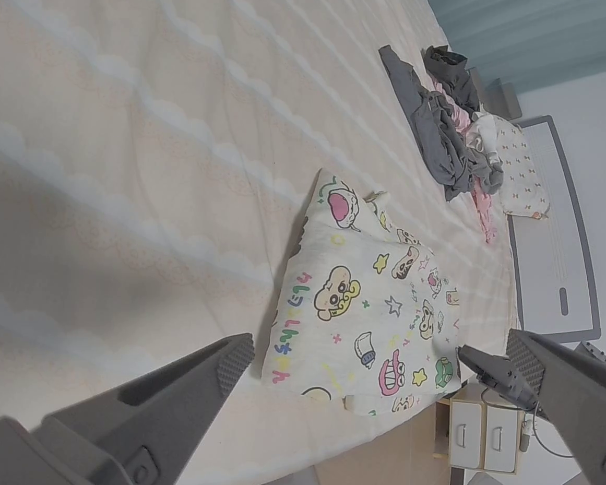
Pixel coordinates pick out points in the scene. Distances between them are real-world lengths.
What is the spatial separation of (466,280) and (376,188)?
0.399m

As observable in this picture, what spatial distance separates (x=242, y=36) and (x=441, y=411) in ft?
5.788

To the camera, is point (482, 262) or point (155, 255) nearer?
point (155, 255)

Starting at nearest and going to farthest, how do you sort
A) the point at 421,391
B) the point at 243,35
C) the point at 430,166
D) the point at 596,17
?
the point at 243,35, the point at 421,391, the point at 430,166, the point at 596,17

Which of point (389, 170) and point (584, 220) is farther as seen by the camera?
point (584, 220)

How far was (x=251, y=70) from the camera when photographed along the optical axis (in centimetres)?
22.5

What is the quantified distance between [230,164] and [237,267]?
78 millimetres

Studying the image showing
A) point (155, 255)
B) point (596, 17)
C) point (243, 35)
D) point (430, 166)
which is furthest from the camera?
point (596, 17)

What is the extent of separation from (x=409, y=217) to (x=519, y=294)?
132.4cm

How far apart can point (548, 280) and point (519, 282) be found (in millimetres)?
165

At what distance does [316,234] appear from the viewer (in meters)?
0.232

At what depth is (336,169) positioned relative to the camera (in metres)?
0.293

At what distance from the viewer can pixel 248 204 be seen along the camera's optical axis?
0.711 feet

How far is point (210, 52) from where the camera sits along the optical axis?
19.6 cm

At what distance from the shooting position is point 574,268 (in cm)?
98.2

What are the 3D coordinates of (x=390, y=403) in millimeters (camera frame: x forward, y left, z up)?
(260, -82, -174)

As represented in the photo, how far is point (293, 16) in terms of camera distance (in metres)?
0.265

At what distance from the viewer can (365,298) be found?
23.6 centimetres

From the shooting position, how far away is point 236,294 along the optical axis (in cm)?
20.0

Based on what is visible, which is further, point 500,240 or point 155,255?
point 500,240

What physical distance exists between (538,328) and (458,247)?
113.1 centimetres

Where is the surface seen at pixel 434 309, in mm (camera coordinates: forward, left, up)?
(322, -165, -92)

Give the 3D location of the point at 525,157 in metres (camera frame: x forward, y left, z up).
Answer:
(1.212, -1.322, 0.493)
